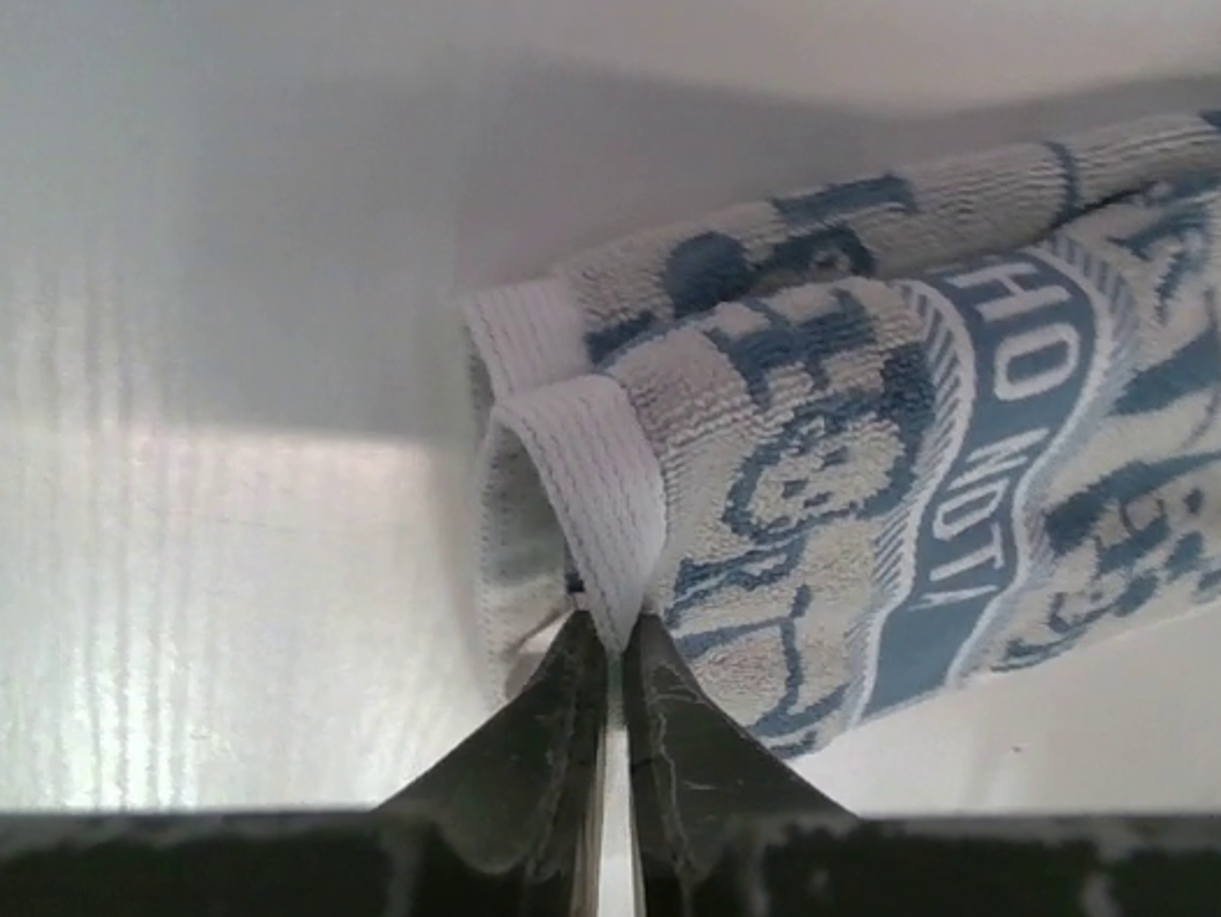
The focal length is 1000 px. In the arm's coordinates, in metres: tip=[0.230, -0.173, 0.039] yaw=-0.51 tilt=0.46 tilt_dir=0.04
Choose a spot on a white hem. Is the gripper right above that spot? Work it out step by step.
White hem: pixel (600, 474)
Where the gripper would land: (579, 573)
Error right in the image ≈ -0.001 m
Error up in the image ≈ 0.029 m
Image right, in the arm's axes = (cos(yaw), sin(yaw)) = (cos(-0.51), sin(-0.51)) = (0.873, -0.488)
Image up, in the arm's axes = (-sin(yaw), cos(yaw)) = (0.488, 0.873)
Move = error right × image right + error up × image up = -0.001 × (0.873, -0.488) + 0.029 × (0.488, 0.873) = (0.013, 0.026) m
Target = tip + move = (0.230, -0.173) + (0.013, 0.026) = (0.243, -0.147) m
Length of the move = √(0.013² + 0.026²) = 0.029 m
Lined up (within 0.02 m)? 0.029 ≥ 0.02, so no
